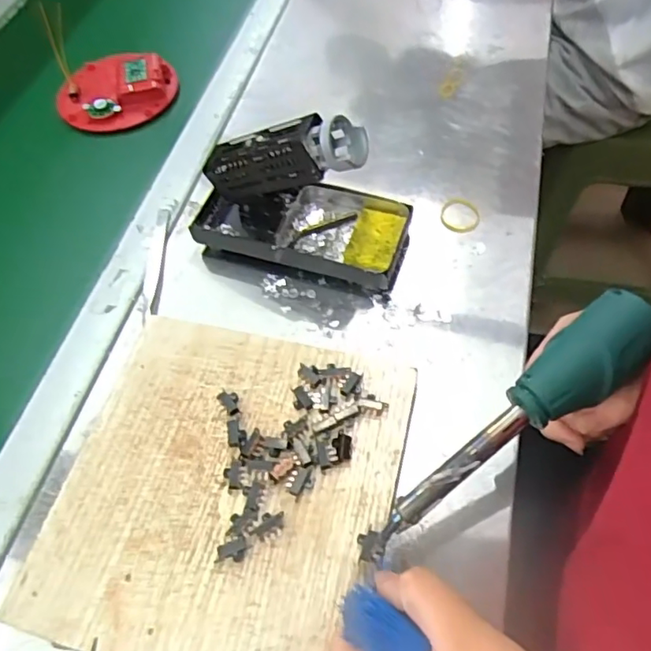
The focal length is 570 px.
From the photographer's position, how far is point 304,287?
1.502 feet

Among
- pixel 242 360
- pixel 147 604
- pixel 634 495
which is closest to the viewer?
pixel 634 495

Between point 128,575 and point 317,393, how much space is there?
153mm

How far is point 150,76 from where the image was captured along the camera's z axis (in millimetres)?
570

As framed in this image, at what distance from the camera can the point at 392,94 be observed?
1.868 ft

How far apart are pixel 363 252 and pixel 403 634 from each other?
26.8cm

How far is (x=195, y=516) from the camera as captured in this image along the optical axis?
342 mm

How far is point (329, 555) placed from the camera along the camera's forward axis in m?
0.33

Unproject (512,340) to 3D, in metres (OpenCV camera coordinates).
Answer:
(0.133, 0.010, 0.407)

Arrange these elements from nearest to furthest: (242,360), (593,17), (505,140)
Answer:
(242,360)
(505,140)
(593,17)

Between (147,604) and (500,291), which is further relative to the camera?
(500,291)

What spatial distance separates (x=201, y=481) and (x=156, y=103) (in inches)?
15.66

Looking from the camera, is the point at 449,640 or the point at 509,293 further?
the point at 509,293

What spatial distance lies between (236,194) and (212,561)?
0.846 feet

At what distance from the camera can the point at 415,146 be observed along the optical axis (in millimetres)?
529

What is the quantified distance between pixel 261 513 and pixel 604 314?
224mm

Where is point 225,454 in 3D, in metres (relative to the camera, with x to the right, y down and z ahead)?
(-0.064, 0.082, 0.363)

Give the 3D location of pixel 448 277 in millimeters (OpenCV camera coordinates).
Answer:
(97, -38, 448)

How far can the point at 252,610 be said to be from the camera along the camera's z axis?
1.024ft

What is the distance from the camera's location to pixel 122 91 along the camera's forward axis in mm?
566

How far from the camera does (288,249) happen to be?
1.447ft

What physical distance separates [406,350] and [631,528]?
0.20m
